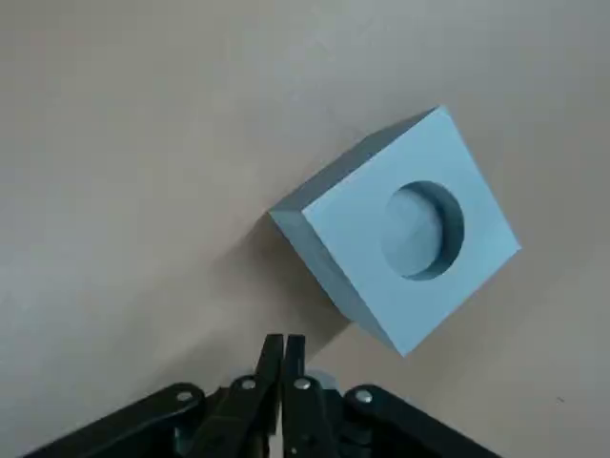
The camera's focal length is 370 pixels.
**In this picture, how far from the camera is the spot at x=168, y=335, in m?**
0.230

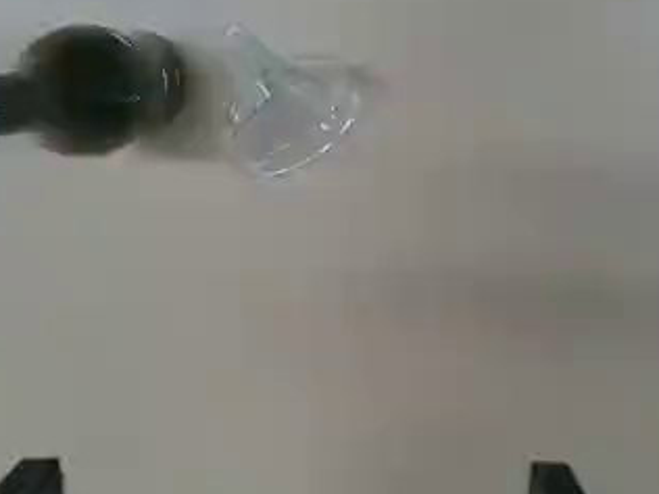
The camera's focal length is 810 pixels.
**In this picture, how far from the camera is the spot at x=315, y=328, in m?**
0.678

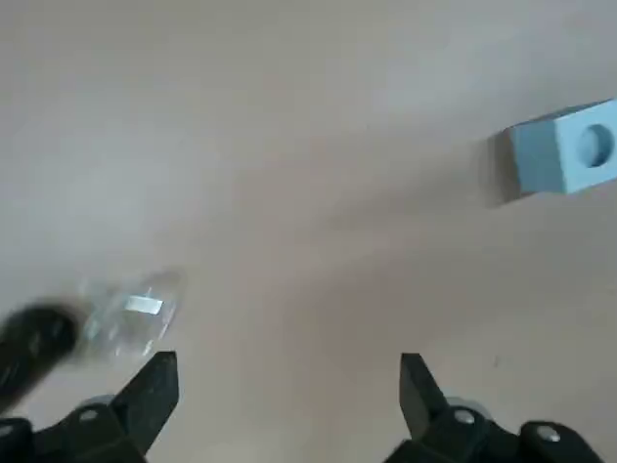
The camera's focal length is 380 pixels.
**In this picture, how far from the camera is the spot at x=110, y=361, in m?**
0.499

